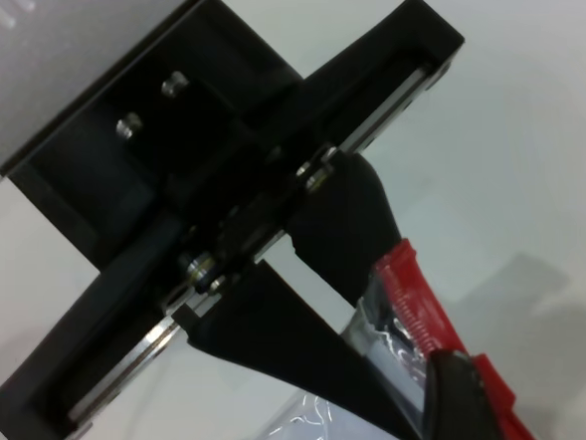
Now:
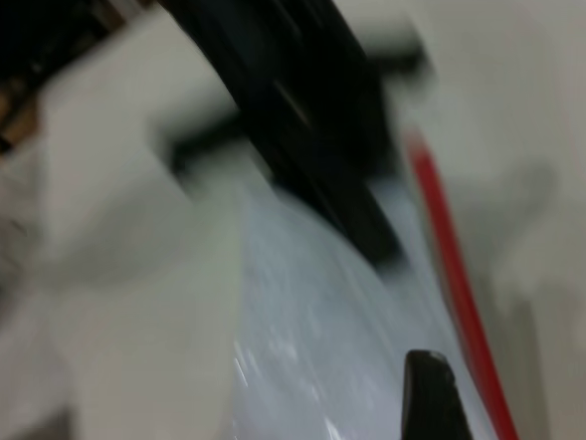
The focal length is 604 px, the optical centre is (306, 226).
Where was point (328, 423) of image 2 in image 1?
out of view
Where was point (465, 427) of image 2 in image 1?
on the gripper
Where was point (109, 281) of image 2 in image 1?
out of view
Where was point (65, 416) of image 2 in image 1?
out of view
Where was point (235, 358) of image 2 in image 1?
out of view
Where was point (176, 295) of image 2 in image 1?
out of view
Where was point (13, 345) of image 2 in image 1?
out of view
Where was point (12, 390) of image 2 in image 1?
out of view
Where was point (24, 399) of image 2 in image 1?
out of view
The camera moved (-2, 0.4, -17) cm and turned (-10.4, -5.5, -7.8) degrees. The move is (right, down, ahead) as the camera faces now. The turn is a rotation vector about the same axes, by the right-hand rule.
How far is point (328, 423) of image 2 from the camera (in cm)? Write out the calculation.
Match in image 1: out of view, so can't triangulate
Depth ≈ 37.6 cm
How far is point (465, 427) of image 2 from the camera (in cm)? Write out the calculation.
Match in image 1: it moves with the camera, so can't triangulate
Depth ≈ 9.6 cm
